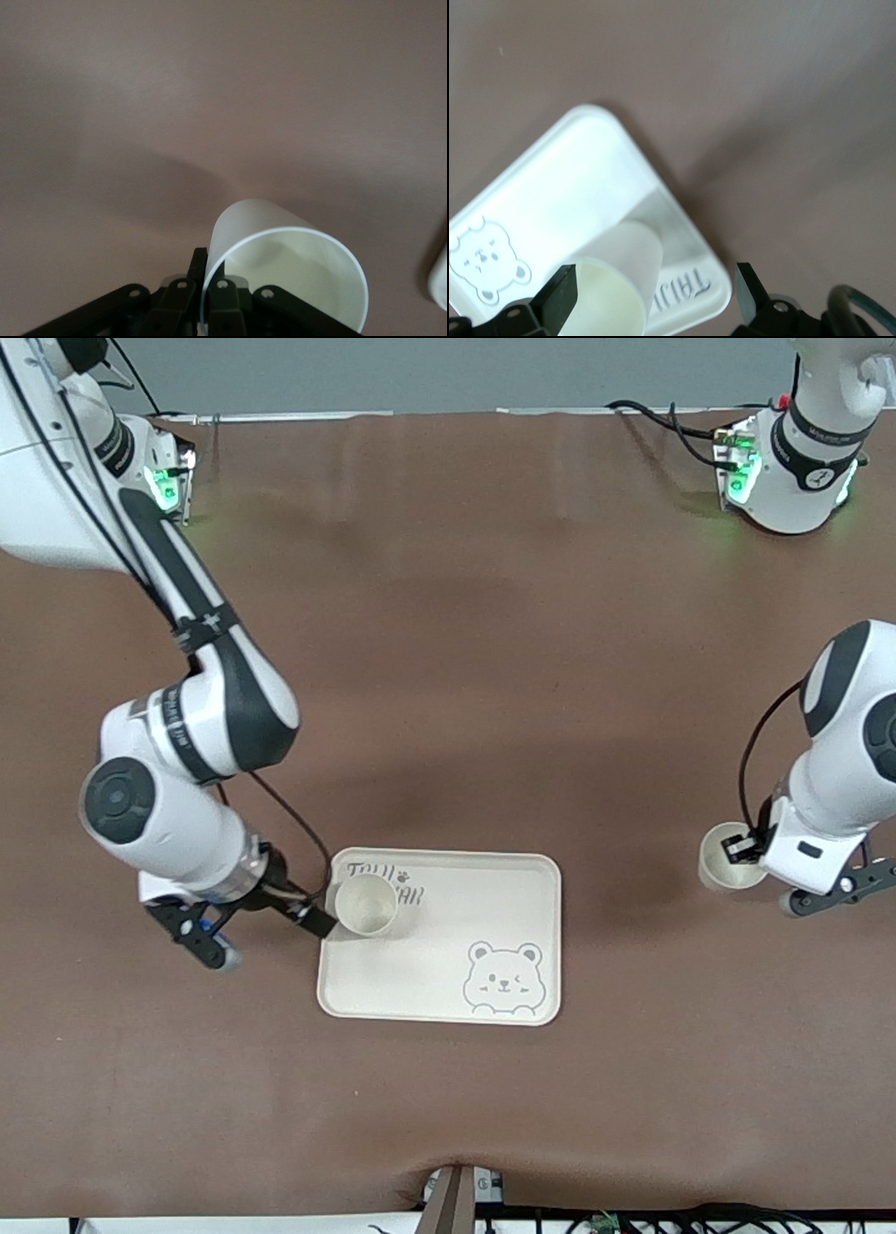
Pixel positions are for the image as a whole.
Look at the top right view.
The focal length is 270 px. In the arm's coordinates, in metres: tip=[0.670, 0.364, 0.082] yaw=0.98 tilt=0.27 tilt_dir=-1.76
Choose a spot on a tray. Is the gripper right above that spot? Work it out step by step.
Tray: at (575, 175)
Going straight down, the gripper lands at: (682, 219)
Gap right in the picture: about -0.101 m
Gap up in the picture: about 0.034 m
Picture right, in the arm's axes = (cos(yaw), sin(yaw)) = (cos(0.98), sin(0.98)) = (0.557, 0.830)
Picture up, in the arm's axes = (-sin(yaw), cos(yaw)) = (-0.830, 0.557)
Move = gap right * picture right + gap up * picture up = -0.101 * (0.557, 0.830) + 0.034 * (-0.830, 0.557) = (-0.084, -0.065) m
Target = tip + move = (0.670, 0.364) + (-0.084, -0.065) = (0.586, 0.299) m
Length of the move = sqrt((-0.084)^2 + (-0.065)^2) = 0.106 m
Lined up (within 0.02 m)? 0.106 >= 0.02, so no
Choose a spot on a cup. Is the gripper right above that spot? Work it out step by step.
Cup: at (617, 276)
Going straight down, the gripper lands at: (682, 219)
Gap right in the picture: about -0.028 m
Gap up in the picture: about -0.012 m
Picture right, in the arm's axes = (cos(yaw), sin(yaw)) = (cos(0.98), sin(0.98)) = (0.557, 0.830)
Picture up, in the arm's axes = (-sin(yaw), cos(yaw)) = (-0.830, 0.557)
Move = gap right * picture right + gap up * picture up = -0.028 * (0.557, 0.830) + (-0.012) * (-0.830, 0.557) = (-0.006, -0.030) m
Target = tip + move = (0.670, 0.364) + (-0.006, -0.030) = (0.664, 0.334) m
Length of the move = sqrt((-0.006)^2 + (-0.030)^2) = 0.031 m
Lined up (within 0.02 m)? 0.031 >= 0.02, so no
